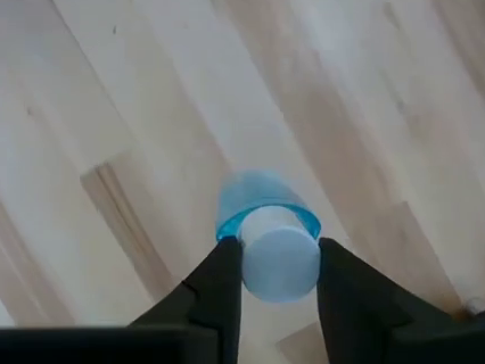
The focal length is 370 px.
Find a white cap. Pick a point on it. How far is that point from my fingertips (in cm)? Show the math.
Where the fingertips would meet: at (279, 253), depth ≈ 10.9 cm
White cap: at (280, 246), depth ≈ 9.5 cm
Ahead = object depth − fingertip depth = 9.5 − 10.9 = -1.4 cm
Right of the fingertips ≈ -0.1 cm
Down from the fingertips ≈ -0.4 cm
Straight-line distance = √(ahead² + right² + down²) = √((-1.4)² + (-0.1)² + (-0.4)²) = 1.5 cm
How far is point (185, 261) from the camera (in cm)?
23.8
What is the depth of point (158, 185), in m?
0.233
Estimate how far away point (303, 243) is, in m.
0.095
